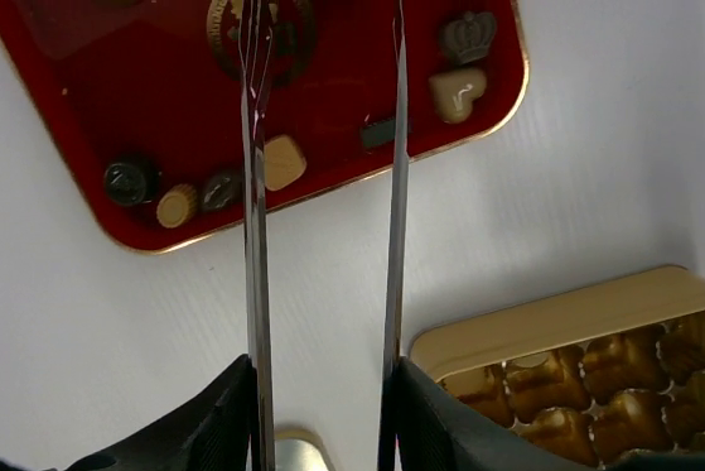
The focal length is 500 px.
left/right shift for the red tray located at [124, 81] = left: 107 mm
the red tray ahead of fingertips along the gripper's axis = 178 mm
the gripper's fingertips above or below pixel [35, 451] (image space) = above
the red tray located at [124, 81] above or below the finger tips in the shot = above
